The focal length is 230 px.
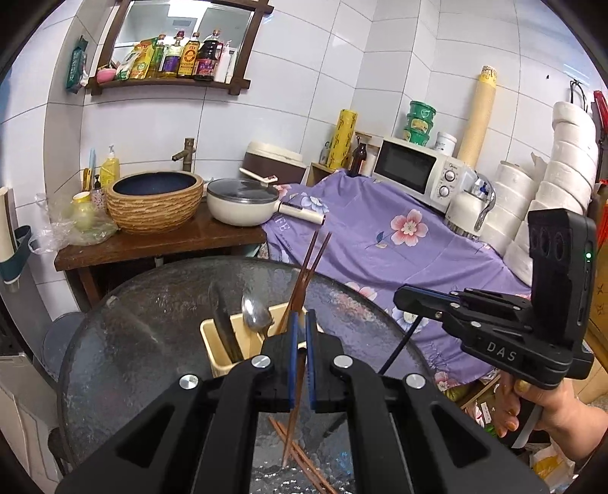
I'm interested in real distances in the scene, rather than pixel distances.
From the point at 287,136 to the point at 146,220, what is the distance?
2.946ft

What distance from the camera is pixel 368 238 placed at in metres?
0.957

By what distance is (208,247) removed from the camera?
74.5 cm

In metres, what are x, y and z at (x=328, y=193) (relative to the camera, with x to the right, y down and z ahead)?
(0.130, -0.321, 1.157)

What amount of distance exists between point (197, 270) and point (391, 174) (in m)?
0.969

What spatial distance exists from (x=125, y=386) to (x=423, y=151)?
4.144ft

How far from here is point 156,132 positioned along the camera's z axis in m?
0.783

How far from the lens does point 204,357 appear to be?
14.72 inches

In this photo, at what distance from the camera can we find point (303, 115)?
3.775ft

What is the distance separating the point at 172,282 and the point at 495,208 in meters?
1.153

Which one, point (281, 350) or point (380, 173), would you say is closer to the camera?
point (281, 350)

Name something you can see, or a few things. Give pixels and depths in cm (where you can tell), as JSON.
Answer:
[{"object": "microwave", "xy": [417, 171], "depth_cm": 92.6}, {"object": "cream utensil holder", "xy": [216, 342]}, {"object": "purple floral cloth", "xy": [380, 235], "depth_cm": 96.4}, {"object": "black ladle", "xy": [224, 323], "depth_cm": 19.3}, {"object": "round glass table", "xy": [152, 303]}, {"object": "metal spoon", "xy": [254, 311], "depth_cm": 29.0}]

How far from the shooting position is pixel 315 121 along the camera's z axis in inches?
47.89

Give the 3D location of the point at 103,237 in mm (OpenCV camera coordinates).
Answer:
(-650, -61, 548)

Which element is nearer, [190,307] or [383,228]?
[190,307]

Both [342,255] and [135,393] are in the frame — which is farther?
[342,255]

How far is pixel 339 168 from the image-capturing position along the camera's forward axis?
120.9 centimetres

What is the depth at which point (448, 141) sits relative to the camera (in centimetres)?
94.0
